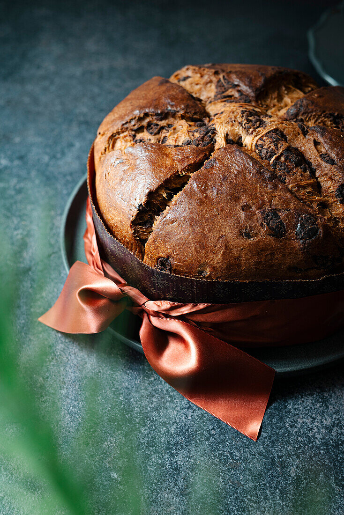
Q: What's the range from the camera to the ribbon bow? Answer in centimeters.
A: 50.7 cm
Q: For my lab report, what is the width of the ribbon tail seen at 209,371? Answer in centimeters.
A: 4.9 cm
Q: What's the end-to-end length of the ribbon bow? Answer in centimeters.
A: 16.8 cm
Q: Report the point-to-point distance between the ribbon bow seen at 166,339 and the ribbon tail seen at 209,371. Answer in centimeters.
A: 4.0 cm
